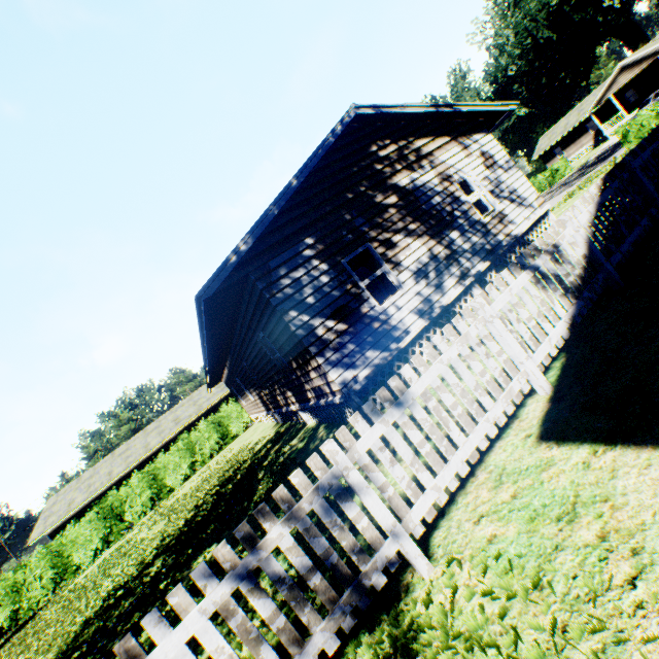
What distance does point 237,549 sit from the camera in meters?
6.51

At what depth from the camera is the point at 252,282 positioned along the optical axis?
24.3ft

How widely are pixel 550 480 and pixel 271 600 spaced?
8.27ft

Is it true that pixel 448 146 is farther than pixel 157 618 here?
Yes

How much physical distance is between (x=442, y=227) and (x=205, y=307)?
695 cm

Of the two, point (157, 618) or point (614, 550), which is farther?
point (157, 618)

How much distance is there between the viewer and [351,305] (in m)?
7.93

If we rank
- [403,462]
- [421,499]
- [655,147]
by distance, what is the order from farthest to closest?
1. [655,147]
2. [403,462]
3. [421,499]

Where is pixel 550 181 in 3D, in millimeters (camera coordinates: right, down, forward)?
(28593, -19129, 42656)

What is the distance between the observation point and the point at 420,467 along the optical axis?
3.23 metres

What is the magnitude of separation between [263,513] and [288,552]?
38 centimetres

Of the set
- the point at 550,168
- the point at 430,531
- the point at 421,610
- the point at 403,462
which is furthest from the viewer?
the point at 550,168

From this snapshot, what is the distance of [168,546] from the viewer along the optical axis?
10211 mm

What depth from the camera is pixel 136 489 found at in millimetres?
23156

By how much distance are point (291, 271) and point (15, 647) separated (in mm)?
19980

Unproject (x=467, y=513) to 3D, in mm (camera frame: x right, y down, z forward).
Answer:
(1344, 1783, 3197)

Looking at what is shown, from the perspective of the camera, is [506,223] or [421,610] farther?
[506,223]

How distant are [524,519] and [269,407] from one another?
567 inches

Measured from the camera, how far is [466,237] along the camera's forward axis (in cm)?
980

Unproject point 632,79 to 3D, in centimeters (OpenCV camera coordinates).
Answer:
(3929, -3235, 4269)

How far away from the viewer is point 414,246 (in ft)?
29.7

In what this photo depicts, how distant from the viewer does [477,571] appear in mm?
2617

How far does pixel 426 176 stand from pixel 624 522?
32.1ft
